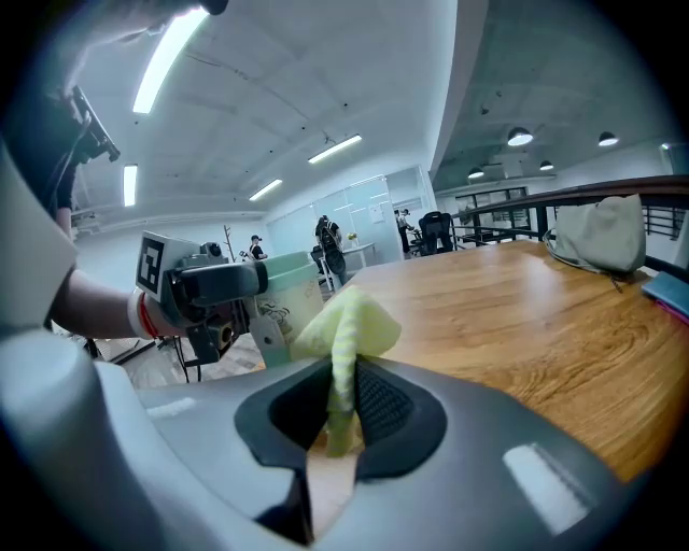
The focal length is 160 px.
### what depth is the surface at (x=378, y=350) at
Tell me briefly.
0.1 meters or so.

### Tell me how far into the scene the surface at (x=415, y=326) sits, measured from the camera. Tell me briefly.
Roughly 0.3 meters.

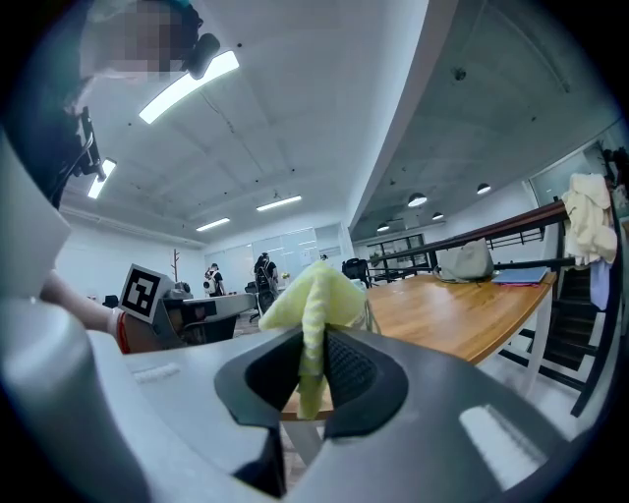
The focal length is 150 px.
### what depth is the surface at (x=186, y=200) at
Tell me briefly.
3.4 meters or so.

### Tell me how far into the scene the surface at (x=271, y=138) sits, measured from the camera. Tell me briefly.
Roughly 2.5 meters.

